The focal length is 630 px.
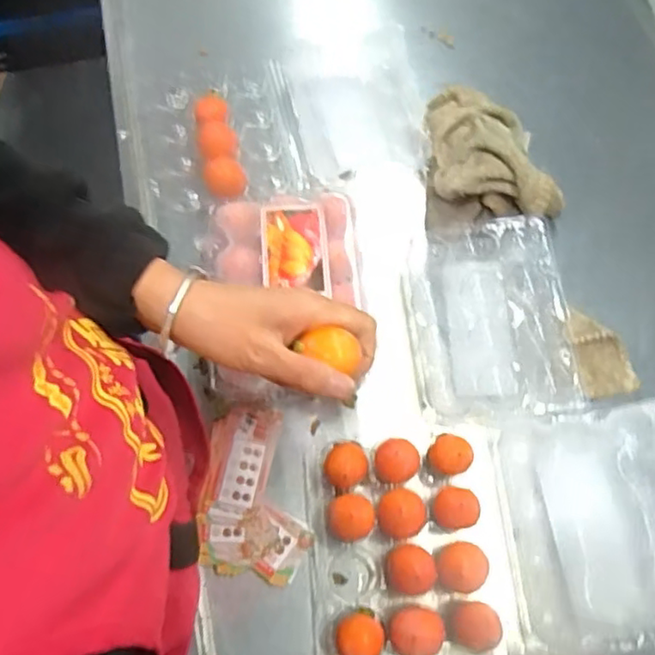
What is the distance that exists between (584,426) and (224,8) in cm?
67.7

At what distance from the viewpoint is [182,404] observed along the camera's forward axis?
21.69 inches

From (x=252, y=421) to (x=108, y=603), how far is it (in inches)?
12.94

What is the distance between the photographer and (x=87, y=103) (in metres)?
1.884

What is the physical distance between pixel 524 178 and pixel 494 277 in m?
0.108

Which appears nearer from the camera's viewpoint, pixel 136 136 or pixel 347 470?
pixel 347 470

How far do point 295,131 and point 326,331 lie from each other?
1.326 ft

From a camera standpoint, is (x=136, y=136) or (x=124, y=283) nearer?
(x=124, y=283)

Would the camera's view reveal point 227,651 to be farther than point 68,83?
No

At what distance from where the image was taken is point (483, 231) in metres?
0.634

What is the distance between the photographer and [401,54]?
0.761m

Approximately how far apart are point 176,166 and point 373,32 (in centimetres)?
30.2

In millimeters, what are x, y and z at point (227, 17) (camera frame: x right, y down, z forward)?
(-132, -407, 818)

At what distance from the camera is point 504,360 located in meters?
0.603

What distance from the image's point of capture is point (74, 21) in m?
1.633

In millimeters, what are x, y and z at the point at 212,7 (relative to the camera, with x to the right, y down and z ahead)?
(-152, -422, 821)

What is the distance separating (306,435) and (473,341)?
0.189 meters

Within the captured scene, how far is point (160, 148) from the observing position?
2.352 ft

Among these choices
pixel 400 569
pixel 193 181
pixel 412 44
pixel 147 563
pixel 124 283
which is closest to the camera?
pixel 147 563

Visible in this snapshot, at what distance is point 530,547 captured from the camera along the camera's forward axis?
581 millimetres

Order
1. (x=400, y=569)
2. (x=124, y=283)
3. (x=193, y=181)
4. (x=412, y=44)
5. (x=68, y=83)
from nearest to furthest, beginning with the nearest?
(x=124, y=283), (x=400, y=569), (x=193, y=181), (x=412, y=44), (x=68, y=83)

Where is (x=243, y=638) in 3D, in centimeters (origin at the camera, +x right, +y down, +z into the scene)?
(-7.3, 26.8, 55.0)

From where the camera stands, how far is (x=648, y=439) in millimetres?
570
